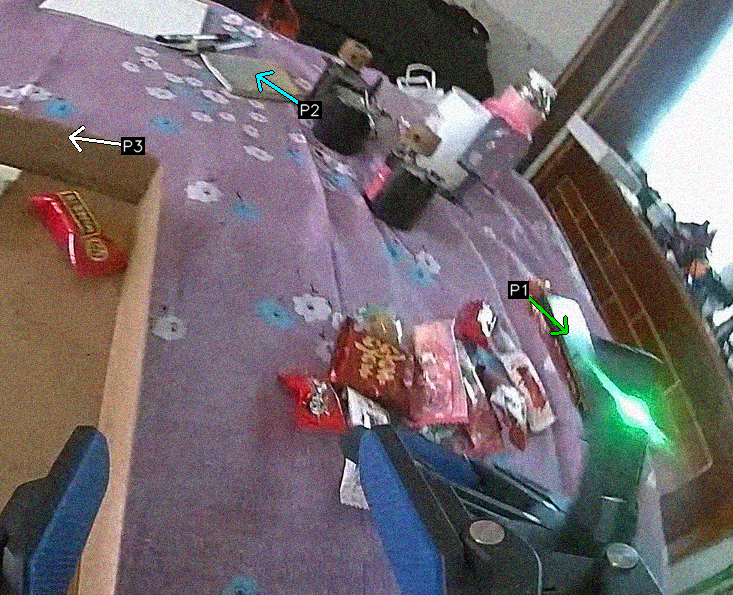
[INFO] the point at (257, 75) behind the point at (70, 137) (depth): 272 mm.
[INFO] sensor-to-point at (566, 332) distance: 548 mm.
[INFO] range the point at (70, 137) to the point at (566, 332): 526 mm.
